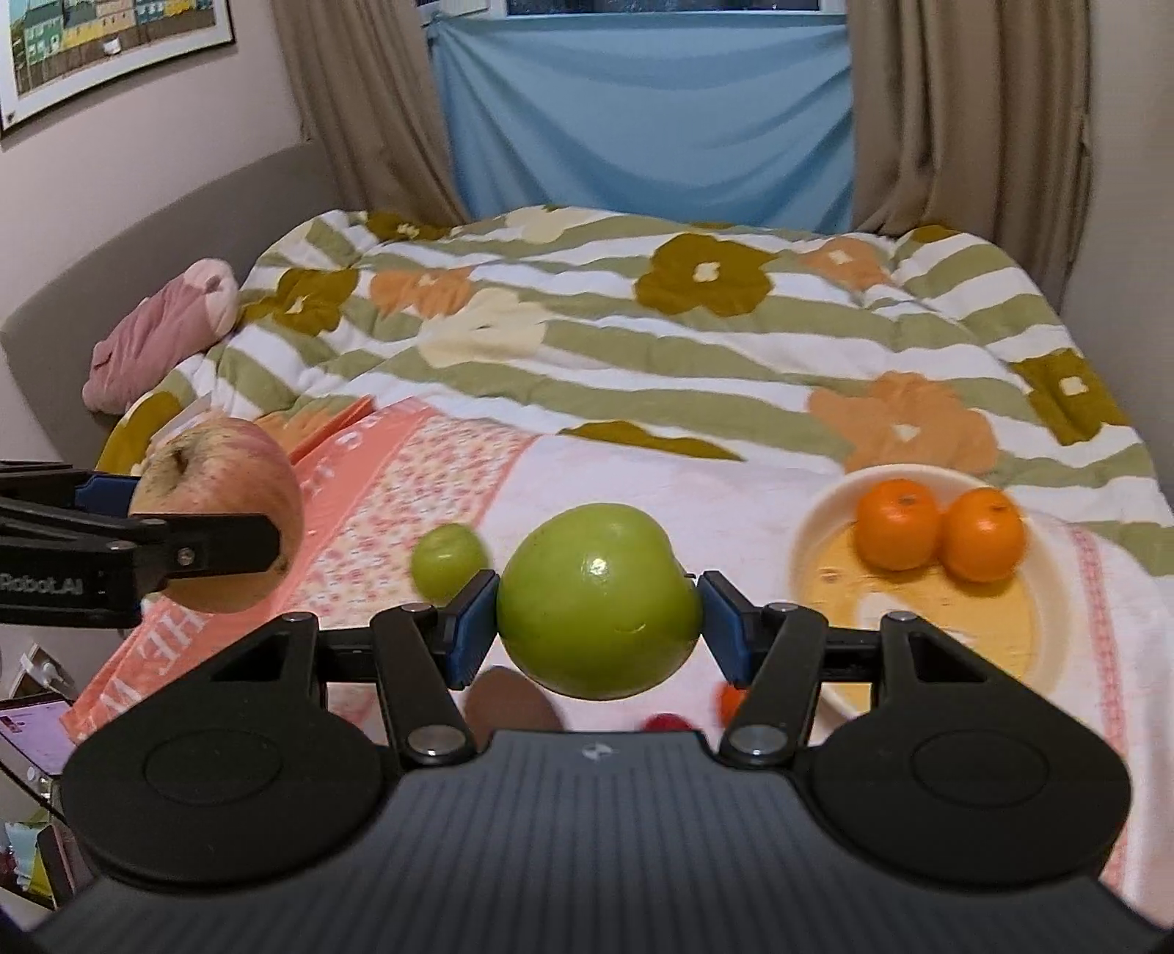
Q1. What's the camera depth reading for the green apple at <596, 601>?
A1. 11.4 centimetres

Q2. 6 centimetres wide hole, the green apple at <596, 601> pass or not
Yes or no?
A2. yes

